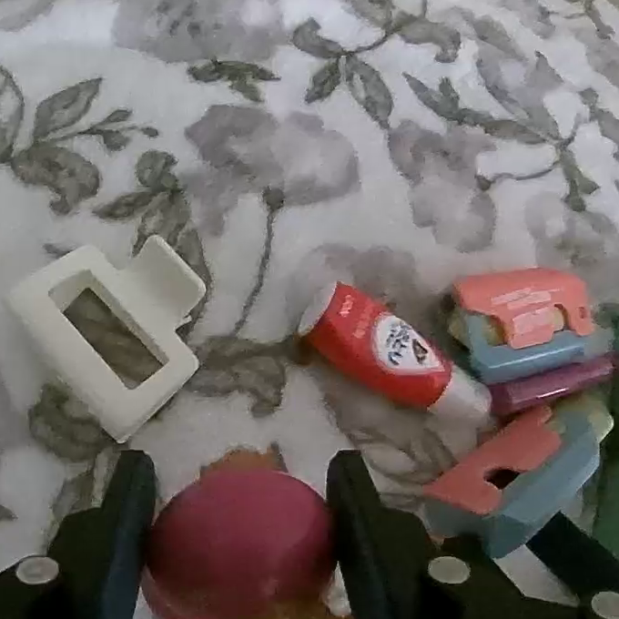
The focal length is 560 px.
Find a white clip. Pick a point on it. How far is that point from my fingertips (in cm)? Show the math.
Where the fingertips would meet: pixel (234, 469), depth ≈ 13.1 cm
White clip: pixel (154, 295), depth ≈ 16.5 cm
Forward = object depth - fingertip depth = 16.5 - 13.1 = 3.4 cm
Right of the fingertips ≈ -2.4 cm
Down from the fingertips ≈ -4.3 cm
Straight-line distance = √(forward² + right² + down²) = √(3.4² + (-2.4)² + (-4.3)²) = 6.0 cm
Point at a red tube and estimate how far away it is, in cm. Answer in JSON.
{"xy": [371, 344], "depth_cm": 18.0}
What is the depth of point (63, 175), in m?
0.19
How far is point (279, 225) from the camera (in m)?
0.21
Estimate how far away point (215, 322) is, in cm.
19.1
